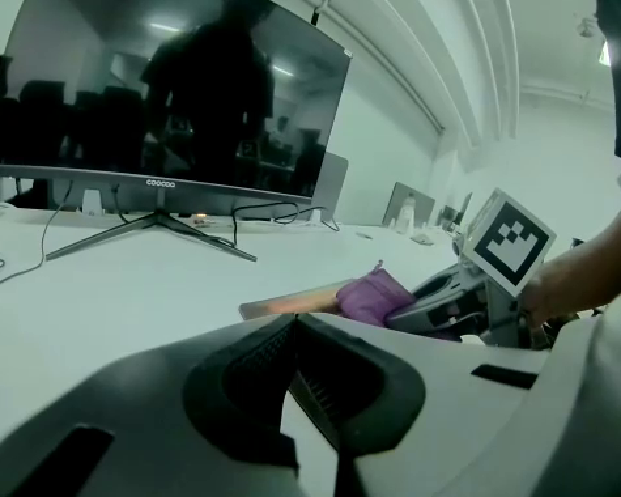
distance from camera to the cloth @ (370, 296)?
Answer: 25.1 cm
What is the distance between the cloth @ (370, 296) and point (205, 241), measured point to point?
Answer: 28.9 cm
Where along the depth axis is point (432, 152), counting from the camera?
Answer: 167.7 cm
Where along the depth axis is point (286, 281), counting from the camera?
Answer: 31.8 cm
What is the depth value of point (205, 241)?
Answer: 33.3 cm
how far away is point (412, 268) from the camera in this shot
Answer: 53.6 cm
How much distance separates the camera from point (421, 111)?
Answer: 130.5 cm
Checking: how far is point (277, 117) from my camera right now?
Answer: 29.7 cm
